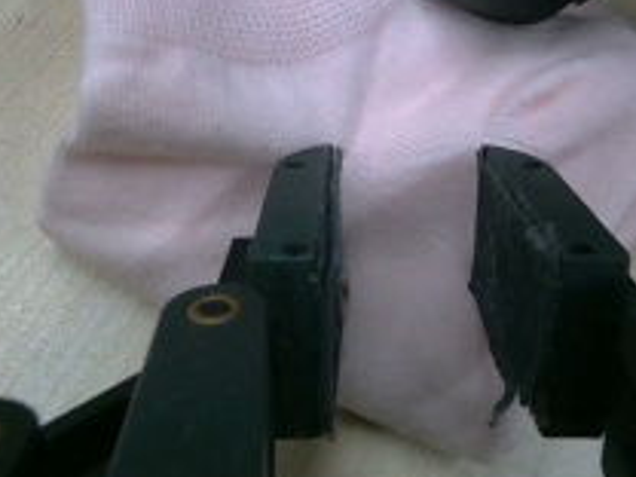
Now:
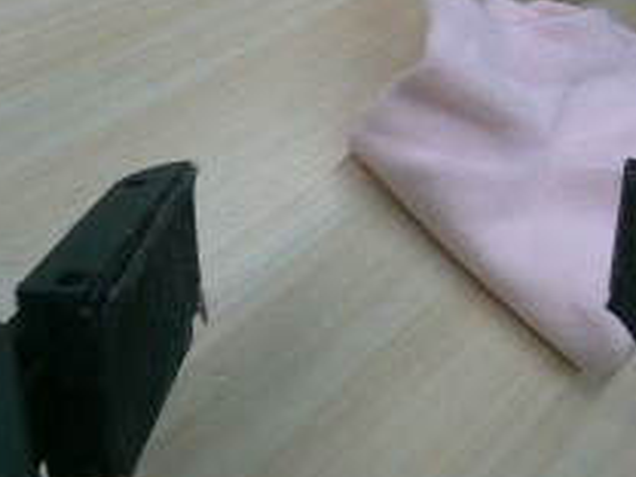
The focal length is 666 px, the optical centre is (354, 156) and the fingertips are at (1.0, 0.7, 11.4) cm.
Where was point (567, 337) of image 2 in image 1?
[421, 418]
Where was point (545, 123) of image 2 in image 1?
[336, 120]
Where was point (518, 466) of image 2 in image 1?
out of view
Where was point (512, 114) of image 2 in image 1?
[266, 141]
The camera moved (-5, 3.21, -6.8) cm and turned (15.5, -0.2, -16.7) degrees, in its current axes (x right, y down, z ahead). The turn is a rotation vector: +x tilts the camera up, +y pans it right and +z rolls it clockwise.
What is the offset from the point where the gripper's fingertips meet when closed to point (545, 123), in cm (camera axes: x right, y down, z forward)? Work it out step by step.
Same point in image 1: (336, 120)
Lens distortion: small
With the camera's turn undone = (336, 120) rotated by (-15.5, 0.2, 16.7) degrees = (323, 296)
Disparity in x = 323 - 545 = -222 px
Pixels from centre = 323 - 354 = -31 px
Depth = (focal length · move right - pixels from centre · move ahead) / disparity = (666 · (-5) - (-31) · (-6.8)) / (-222) = (-3330 - 210.8) / (-222) = -3540.8 / (-222) = 15.9 cm
Right of the camera = (x - centre x) · depth / focal length = (545 - 354) · 15.9 / 666 = 4.6 cm
Down from the camera = (y - centre y) · depth / focal length = (123 - 156) · 15.9 / 666 = -0.8 cm
From the fingertips = (right, down, depth) - fingertips = (4.6, -0.8, 15.9) - (1.0, 0.7, 11.4) = (3.6, -1.5, 4.5) cm
Would closing now pinch that exact spot? no
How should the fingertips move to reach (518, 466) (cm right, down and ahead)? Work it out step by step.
Same point in image 1: out of view, so can't triangulate
Depth ≈ 14.4 cm
Right of the camera = (x - centre x) · depth / focal length = (518 - 354) · 14.4 / 666 = 3.5 cm
Down from the camera = (y - centre y) · depth / focal length = (466 - 156) · 14.4 / 666 = 6.7 cm
From the fingertips = (right, down, depth) - fingertips = (3.5, 6.7, 14.4) - (1.0, 0.7, 11.4) = (2.5, 6.0, 3.0) cm
Would closing now pinch that exact spot? no
